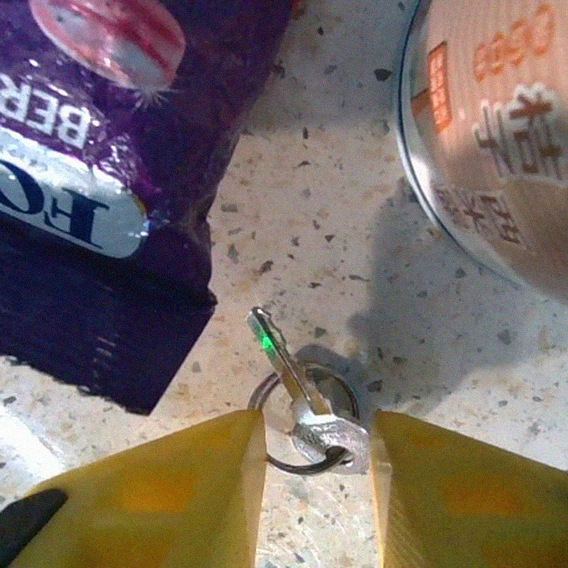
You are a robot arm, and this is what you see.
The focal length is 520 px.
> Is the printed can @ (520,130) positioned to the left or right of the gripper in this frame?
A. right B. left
A
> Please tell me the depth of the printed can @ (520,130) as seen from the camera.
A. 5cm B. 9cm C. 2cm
A
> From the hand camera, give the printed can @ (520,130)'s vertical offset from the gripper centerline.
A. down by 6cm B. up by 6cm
B
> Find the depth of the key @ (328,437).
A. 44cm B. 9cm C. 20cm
B
